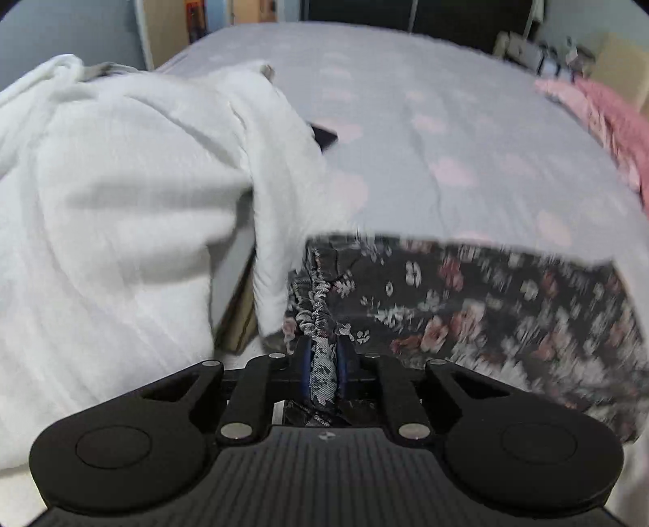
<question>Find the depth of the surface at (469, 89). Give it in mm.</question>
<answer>About 610 millimetres.</answer>
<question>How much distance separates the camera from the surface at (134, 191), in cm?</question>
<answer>About 13.2 centimetres.</answer>
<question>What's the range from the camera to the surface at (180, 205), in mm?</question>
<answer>About 153 millimetres.</answer>
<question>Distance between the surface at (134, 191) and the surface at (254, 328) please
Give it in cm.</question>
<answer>About 11.9 centimetres.</answer>
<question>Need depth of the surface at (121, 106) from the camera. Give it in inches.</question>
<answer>About 5.4 inches.</answer>
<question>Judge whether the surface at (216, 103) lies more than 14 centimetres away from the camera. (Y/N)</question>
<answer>Y.</answer>
